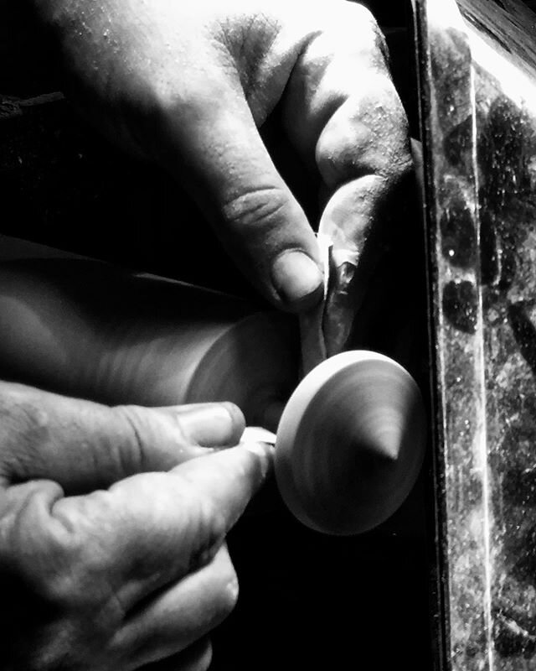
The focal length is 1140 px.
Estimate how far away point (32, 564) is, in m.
0.257
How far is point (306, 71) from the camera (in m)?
0.351
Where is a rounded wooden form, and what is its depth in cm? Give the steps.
Location: (351, 443)
Opposite edges: (322, 530), (378, 354)
Span in the image = √((378 − 322)² + (530 − 354)²) = 185 px
Real span ≈ 5.0 cm
Depth = focal length × real span ÷ span in the image = 1140 × 5.0 ÷ 185 = 30.8 cm
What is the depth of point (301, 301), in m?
0.327
